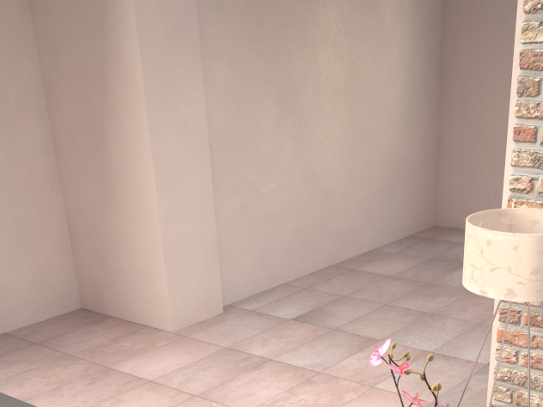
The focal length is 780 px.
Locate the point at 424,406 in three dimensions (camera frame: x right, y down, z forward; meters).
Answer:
(0.62, 0.80, 3.07)

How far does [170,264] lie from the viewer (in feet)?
13.4

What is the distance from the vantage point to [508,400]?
286 cm

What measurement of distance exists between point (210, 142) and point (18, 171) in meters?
0.99

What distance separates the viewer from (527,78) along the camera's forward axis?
2678 millimetres

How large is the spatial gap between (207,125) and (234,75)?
32cm

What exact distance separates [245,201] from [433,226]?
222 cm

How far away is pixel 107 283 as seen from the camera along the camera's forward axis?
4388mm

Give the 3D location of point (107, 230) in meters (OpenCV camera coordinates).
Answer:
(-0.86, 0.15, 4.29)

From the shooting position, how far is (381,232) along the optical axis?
5713 millimetres

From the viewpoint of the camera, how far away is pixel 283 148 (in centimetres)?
481

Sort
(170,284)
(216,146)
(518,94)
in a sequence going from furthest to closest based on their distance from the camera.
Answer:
(216,146)
(170,284)
(518,94)

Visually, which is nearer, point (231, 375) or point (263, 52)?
point (231, 375)

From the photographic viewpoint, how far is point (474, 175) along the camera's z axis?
6.05 m

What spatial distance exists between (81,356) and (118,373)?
32cm

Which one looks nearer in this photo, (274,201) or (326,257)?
(274,201)

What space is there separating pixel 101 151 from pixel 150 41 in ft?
2.01

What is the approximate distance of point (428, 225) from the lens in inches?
245

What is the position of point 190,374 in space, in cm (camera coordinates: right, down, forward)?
(-38, 76, 353)

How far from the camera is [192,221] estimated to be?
418 centimetres

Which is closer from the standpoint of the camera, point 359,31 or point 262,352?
point 262,352

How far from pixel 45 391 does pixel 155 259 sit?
94 centimetres

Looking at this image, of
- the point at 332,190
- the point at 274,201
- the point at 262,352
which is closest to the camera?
the point at 262,352
